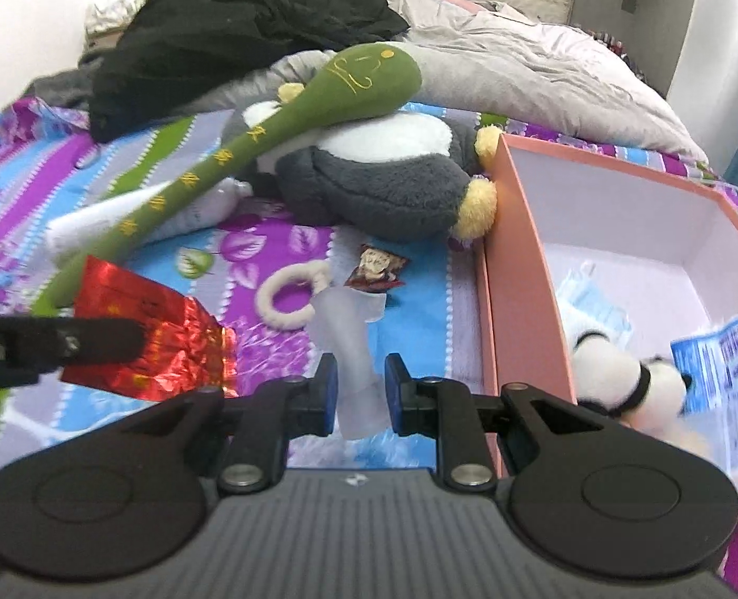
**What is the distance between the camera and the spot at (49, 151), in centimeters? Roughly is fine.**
around 47 centimeters

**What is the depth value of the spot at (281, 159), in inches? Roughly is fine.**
around 14 inches

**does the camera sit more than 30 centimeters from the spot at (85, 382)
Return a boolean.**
false

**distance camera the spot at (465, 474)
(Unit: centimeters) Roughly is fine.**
around 6 centimeters

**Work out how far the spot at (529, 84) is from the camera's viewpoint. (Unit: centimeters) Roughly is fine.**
around 52 centimeters

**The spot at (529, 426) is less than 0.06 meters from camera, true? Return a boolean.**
false

